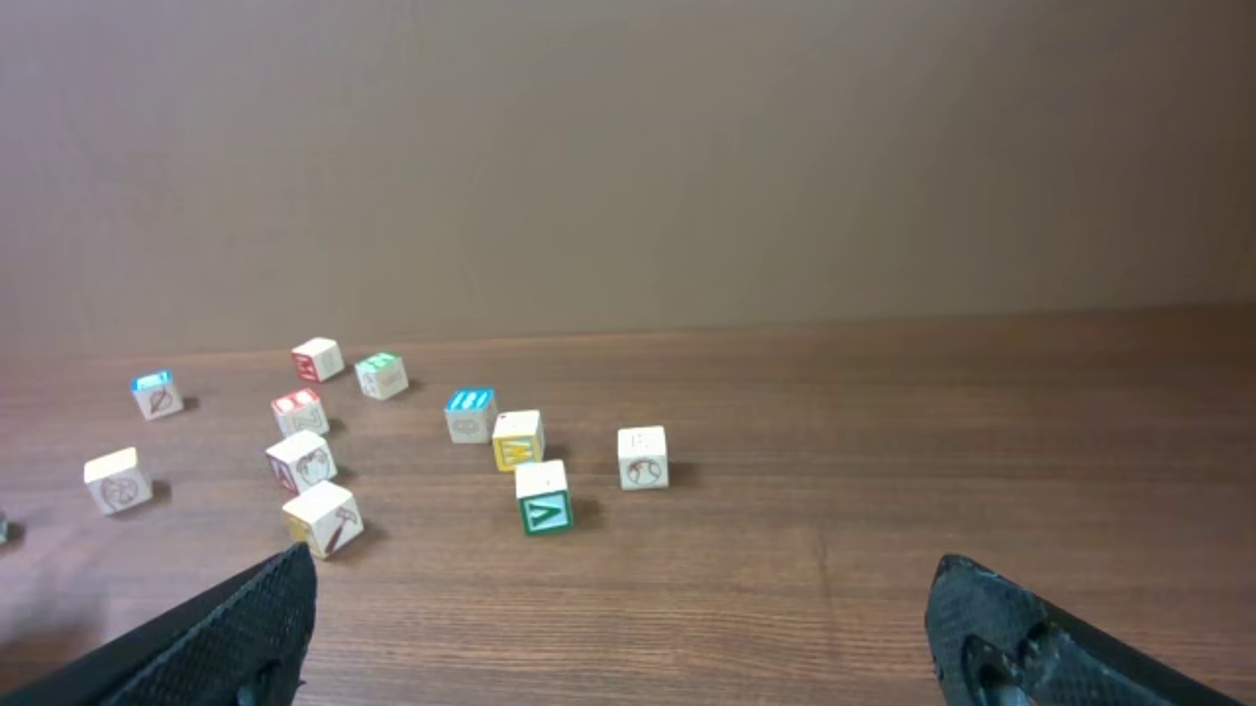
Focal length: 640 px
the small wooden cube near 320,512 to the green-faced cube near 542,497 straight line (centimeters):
12.9
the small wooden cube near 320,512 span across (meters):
0.040
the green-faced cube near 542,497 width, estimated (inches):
1.1
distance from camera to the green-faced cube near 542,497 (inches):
14.5
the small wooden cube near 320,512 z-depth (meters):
0.368
